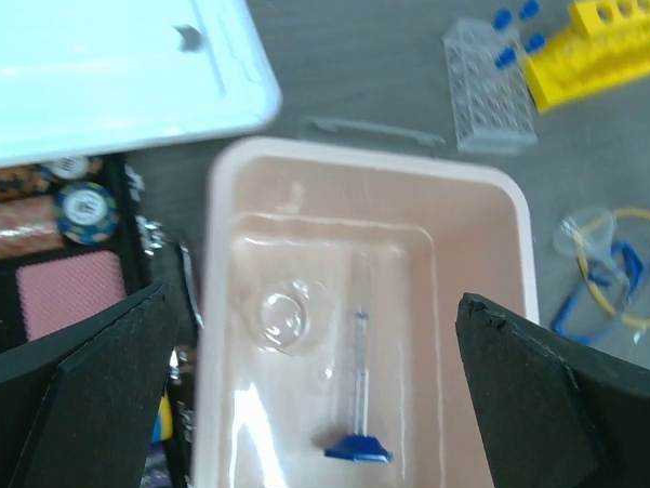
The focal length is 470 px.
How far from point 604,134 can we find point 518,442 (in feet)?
1.90

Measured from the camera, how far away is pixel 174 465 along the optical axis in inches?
12.61

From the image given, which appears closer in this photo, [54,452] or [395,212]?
[54,452]

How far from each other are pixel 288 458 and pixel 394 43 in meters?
0.42

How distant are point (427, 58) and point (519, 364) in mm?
471

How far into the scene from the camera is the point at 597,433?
0.07m

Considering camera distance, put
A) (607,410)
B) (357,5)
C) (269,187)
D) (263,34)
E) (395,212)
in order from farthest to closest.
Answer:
1. (357,5)
2. (263,34)
3. (395,212)
4. (269,187)
5. (607,410)

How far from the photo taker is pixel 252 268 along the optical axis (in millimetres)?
400

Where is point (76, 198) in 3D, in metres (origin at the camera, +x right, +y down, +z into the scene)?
(-0.185, -0.034, 0.346)

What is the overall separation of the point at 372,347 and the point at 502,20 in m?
0.33

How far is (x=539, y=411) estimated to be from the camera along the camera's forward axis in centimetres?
9.3

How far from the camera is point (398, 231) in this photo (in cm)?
41.4

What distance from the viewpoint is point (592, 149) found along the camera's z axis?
1.811 feet

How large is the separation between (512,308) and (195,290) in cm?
24.1

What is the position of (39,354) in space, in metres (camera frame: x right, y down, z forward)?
(-0.055, 0.021, 0.089)

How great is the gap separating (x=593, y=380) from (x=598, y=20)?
1.707 feet

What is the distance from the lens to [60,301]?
337 mm

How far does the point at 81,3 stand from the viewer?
39.3cm

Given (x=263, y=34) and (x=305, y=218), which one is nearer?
(x=305, y=218)

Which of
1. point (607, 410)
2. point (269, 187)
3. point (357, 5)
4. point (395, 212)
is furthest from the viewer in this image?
point (357, 5)

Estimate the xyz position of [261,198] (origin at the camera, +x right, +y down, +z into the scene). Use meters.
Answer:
(-0.046, -0.033, 0.338)

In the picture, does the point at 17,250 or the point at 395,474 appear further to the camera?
the point at 395,474

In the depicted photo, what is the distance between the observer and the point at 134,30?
0.40 meters
